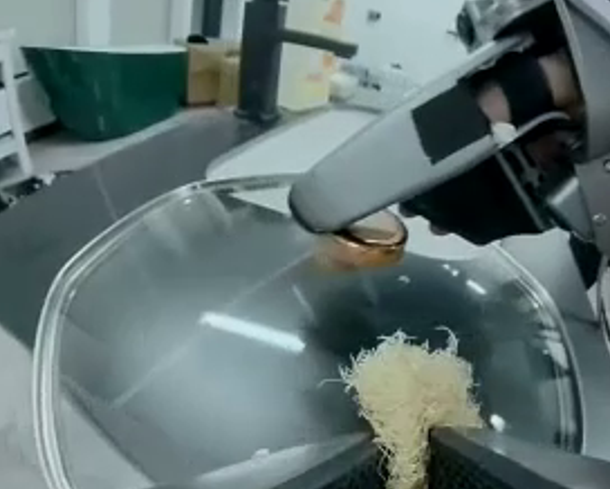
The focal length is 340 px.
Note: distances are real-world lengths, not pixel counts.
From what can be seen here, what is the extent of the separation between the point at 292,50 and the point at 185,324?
16.98 inches

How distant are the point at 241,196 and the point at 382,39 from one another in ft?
16.747

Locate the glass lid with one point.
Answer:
(196, 346)

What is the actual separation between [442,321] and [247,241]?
143mm

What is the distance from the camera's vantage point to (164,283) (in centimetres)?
20.6

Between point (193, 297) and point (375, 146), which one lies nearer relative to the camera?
point (375, 146)

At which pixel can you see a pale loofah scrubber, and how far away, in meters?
(407, 407), 0.090 meters

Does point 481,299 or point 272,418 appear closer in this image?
point 272,418

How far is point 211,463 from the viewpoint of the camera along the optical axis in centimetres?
12.7

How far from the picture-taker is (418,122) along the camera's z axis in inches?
4.35

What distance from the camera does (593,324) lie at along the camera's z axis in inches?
7.88

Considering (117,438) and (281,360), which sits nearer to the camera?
(117,438)

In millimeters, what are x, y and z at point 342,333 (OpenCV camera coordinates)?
(19, 49, 186)

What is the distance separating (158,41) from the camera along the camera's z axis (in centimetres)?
313.5

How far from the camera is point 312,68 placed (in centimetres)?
50.0

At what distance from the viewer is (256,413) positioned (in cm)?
14.6

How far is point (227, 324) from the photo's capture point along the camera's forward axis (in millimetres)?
186

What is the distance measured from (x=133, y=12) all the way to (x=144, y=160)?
3404mm

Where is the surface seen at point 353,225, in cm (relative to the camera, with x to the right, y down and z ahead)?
(2.0, -0.8, 14.1)
